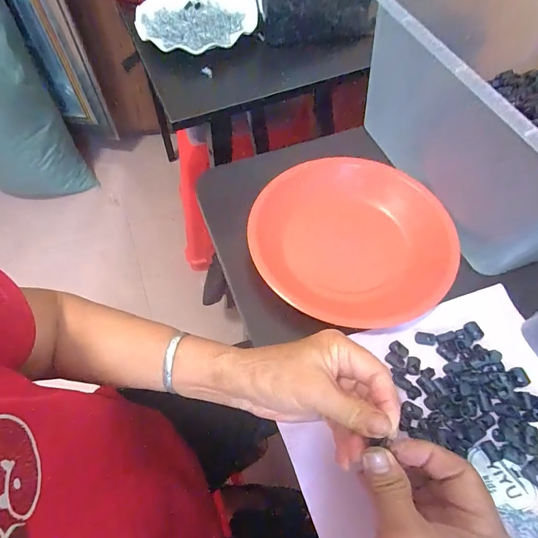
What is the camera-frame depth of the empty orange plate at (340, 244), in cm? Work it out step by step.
Opposite edges: (248, 242), (460, 242)
Real span across the view ≈ 21.4 cm
Span in pixels = 460 − 248 = 212 px
Focal length ≈ 350 px
Distance = focal length × real span / span in pixels = 350 × 21.4 / 212 = 35.3 cm
